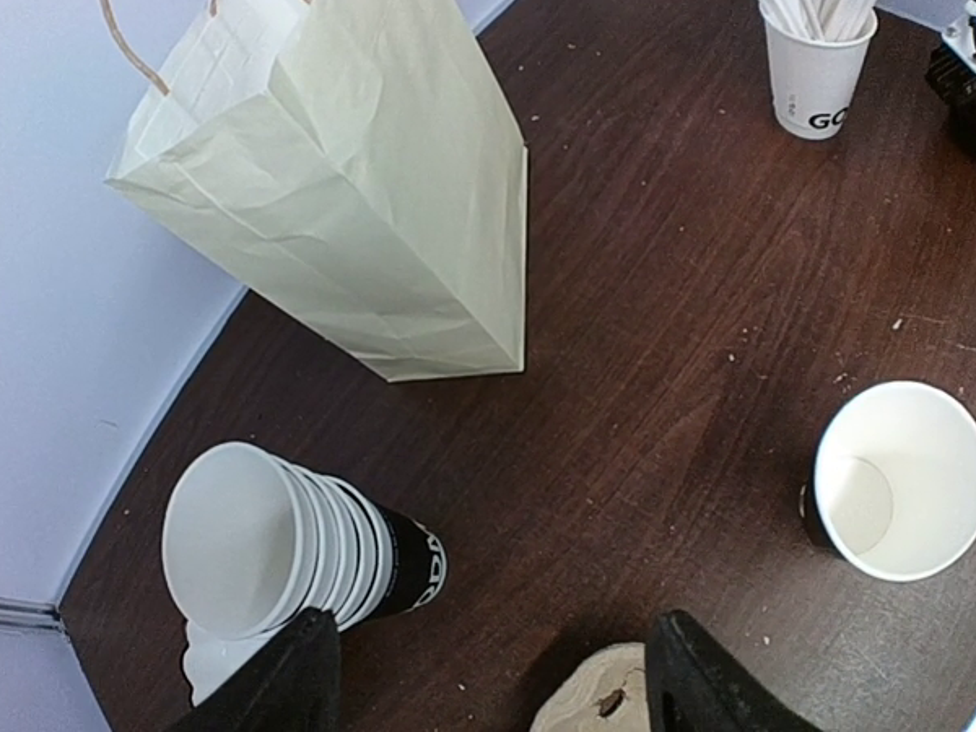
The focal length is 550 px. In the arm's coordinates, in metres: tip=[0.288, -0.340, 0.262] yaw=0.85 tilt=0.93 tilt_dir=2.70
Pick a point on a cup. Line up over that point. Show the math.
Cup: at (898, 492)
Going straight down, the gripper lands at: (634, 612)
Offset right in the image ≈ 0.170 m
Offset up in the image ≈ 0.048 m
Image right, in the arm's axes = (cos(yaw), sin(yaw)) = (cos(0.85), sin(0.85)) = (0.660, 0.751)
Image up, in the arm's axes = (-sin(yaw), cos(yaw)) = (-0.751, 0.660)
Move = offset right · image right + offset up · image up = 0.170 · (0.660, 0.751) + 0.048 · (-0.751, 0.660) = (0.076, 0.159) m
Goal = tip + move = (0.288, -0.340) + (0.076, 0.159) = (0.364, -0.181) m
Distance to move = √(0.076² + 0.159²) = 0.176 m
Lined up already (within 0.02 m)? 0.176 ≥ 0.02, so no
